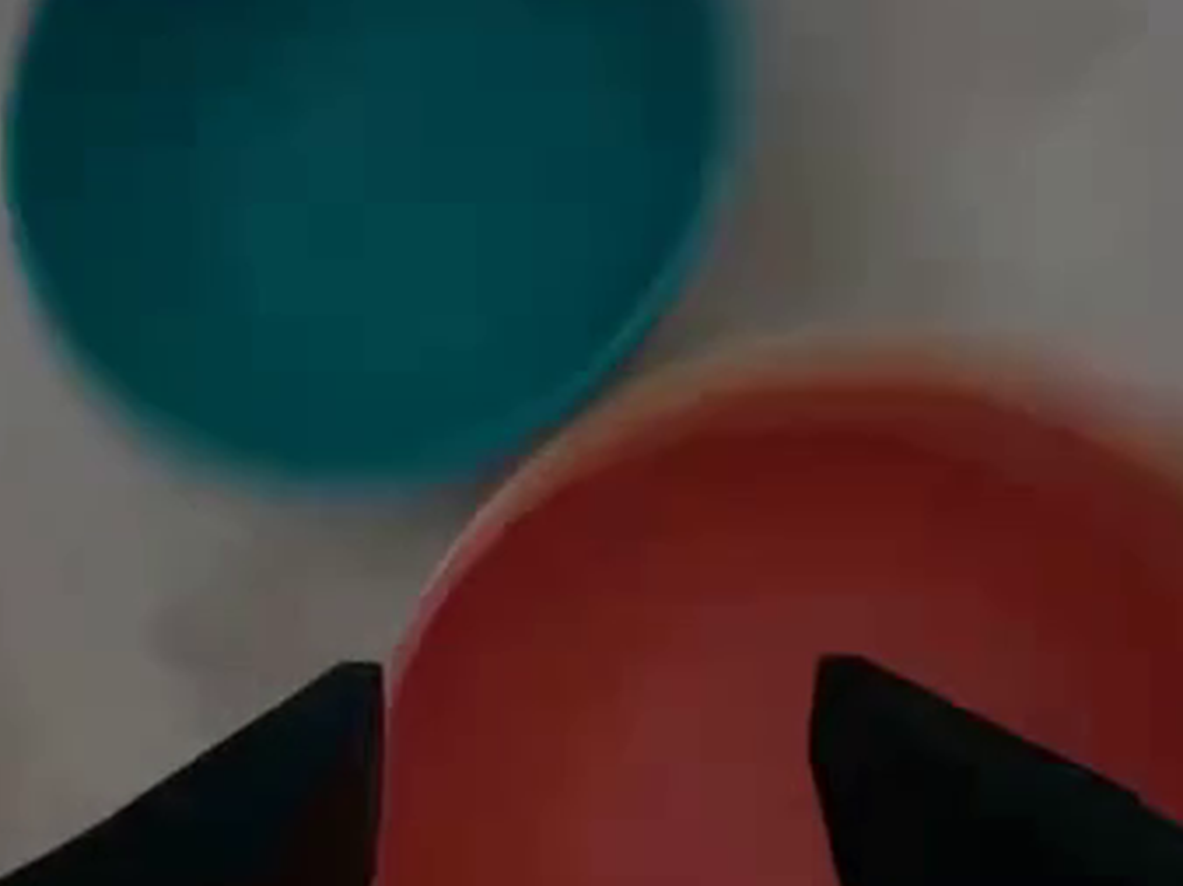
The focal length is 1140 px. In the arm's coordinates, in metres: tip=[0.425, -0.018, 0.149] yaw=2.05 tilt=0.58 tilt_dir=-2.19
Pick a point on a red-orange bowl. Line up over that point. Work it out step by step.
Red-orange bowl: pixel (705, 709)
Spot straight below the gripper: (720, 683)
Offset right in the picture ~ -0.003 m
Offset up in the picture ~ -0.005 m
Picture right, in the arm's axes = (cos(yaw), sin(yaw)) = (cos(2.05), sin(2.05)) = (-0.461, 0.887)
Picture up, in the arm's axes = (-sin(yaw), cos(yaw)) = (-0.887, -0.461)
Move = offset right * picture right + offset up * picture up = -0.003 * (-0.461, 0.887) + (-0.005) * (-0.887, -0.461) = (0.006, 0.000) m
Goal = tip + move = (0.425, -0.018) + (0.006, 0.000) = (0.431, -0.018) m
Length of the move = sqrt(0.006**2 + 0.000**2) = 0.006 m
Lined up before moving (within 0.02 m)? 0.006 < 0.02, so yes
